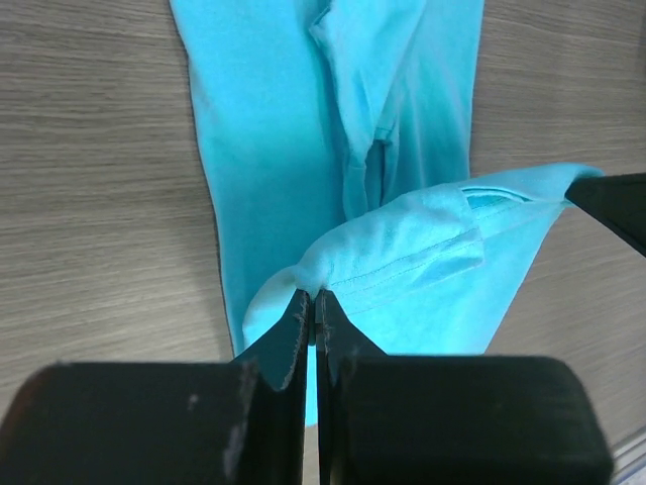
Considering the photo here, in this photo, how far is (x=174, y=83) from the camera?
0.201 meters

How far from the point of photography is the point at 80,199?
0.635 ft

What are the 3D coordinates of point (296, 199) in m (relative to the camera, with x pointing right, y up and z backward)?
(-0.017, 0.027, -0.241)

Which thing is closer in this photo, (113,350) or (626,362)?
(113,350)

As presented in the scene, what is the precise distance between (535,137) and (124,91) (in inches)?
12.35

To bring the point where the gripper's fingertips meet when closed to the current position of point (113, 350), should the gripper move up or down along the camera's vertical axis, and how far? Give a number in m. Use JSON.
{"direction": "down", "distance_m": 0.040}

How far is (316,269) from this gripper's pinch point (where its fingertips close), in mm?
10

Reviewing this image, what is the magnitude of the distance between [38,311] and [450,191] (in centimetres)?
21.3

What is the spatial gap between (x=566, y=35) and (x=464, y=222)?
0.252m

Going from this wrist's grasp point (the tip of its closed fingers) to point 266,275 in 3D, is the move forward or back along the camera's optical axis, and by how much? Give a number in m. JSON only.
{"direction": "forward", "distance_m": 0.092}

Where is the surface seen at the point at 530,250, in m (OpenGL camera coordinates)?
(0.127, -0.003, -0.243)

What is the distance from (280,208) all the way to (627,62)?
374 mm

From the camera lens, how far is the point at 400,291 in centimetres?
18.7

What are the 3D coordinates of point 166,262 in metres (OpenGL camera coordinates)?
(-0.088, -0.010, -0.219)

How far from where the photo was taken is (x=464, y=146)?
28.9cm

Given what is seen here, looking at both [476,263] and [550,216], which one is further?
[550,216]

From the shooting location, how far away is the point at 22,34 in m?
0.170

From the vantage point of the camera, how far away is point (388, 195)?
10.06 inches

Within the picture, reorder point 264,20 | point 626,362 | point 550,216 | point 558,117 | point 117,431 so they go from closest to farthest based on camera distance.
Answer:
1. point 117,431
2. point 264,20
3. point 550,216
4. point 558,117
5. point 626,362

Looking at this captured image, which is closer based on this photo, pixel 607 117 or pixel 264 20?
pixel 264 20

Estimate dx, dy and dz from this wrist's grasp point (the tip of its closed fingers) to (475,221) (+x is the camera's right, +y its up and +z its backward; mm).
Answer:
(78, 29, -45)

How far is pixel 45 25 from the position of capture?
6.82 inches

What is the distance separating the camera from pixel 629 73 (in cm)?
37.7

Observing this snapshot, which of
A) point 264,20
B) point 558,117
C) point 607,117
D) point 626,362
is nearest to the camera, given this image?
point 264,20

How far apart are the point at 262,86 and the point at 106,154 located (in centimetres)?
8.8

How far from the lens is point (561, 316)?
1.369ft

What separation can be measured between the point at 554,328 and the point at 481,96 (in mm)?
264
